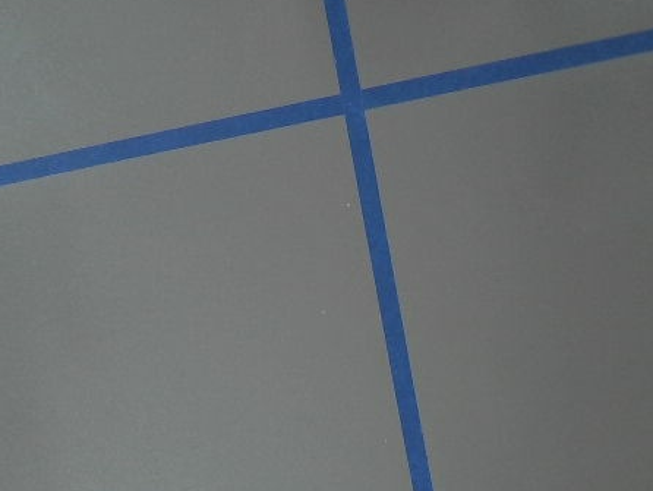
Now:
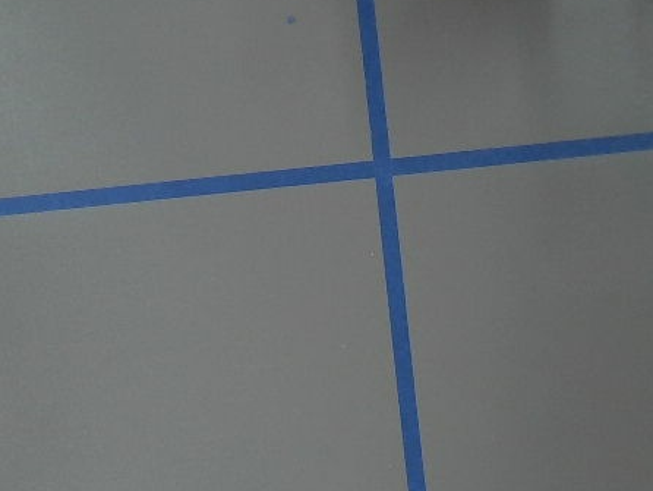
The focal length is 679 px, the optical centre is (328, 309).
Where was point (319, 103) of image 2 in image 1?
[273, 32]
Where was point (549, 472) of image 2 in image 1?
[568, 437]
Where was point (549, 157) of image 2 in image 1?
[550, 69]
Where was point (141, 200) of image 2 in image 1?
[85, 166]
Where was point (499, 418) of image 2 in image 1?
[507, 380]
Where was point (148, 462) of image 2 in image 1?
[125, 451]
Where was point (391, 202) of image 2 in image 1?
[365, 142]
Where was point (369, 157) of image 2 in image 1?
[336, 91]
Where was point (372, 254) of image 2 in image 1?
[348, 204]
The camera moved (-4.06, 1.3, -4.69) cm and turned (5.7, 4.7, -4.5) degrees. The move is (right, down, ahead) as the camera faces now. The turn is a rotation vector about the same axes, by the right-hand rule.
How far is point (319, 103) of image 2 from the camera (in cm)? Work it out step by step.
In image 1: (273, 32)
Lens distortion: small
Without the rotation = (273, 32) rotated by (-5.7, -4.7, 4.5) degrees = (238, 100)
Parallax in x = 238 − 319 = -81 px
Pixels from centre = 238 − 328 = -90 px
Depth = (focal length × move right − pixels from centre × move ahead) / parallax = (679 × (-4.06) − (-90) × (-4.69)) / (-81) = (-2756.74 − 422.1) / (-81) = -3178.84 / (-81) = 39.2 cm
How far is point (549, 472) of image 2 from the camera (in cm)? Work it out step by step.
In image 1: (568, 437)
Lens distortion: small
Without the rotation = (568, 437) rotated by (-5.7, -4.7, 4.5) degrees = (499, 521)
Parallax in x = 499 − 549 = -50 px
Pixels from centre = 499 − 328 = 171 px
Depth = (focal length × move right − pixels from centre × move ahead) / parallax = (679 × (-4.06) − 171 × (-4.69)) / (-50) = (-2756.74 − (-801.99)) / (-50) = -1954.75 / (-50) = 39.1 cm
